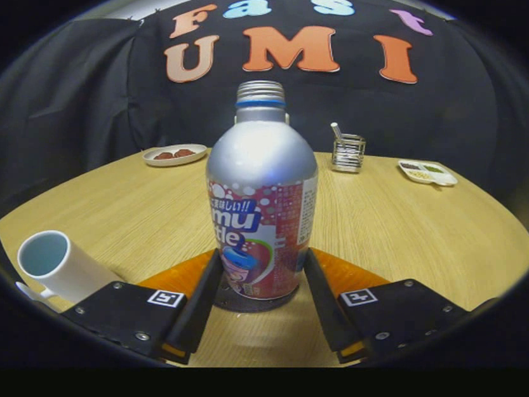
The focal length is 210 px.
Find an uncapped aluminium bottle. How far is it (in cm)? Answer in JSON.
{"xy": [261, 199], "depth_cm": 10.0}
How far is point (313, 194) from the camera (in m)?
0.11
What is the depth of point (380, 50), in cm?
52.3
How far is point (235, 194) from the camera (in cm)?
10.2
